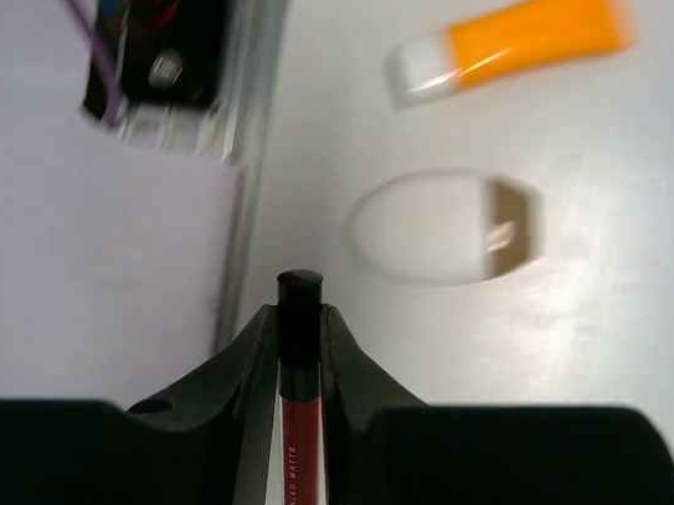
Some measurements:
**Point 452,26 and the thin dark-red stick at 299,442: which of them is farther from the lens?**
point 452,26

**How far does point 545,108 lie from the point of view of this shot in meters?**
Around 0.266 metres.

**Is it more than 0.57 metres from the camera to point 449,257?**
no

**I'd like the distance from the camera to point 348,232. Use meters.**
Point 348,232 sits about 0.290 metres away.

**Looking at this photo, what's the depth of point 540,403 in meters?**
0.272 metres, roughly.

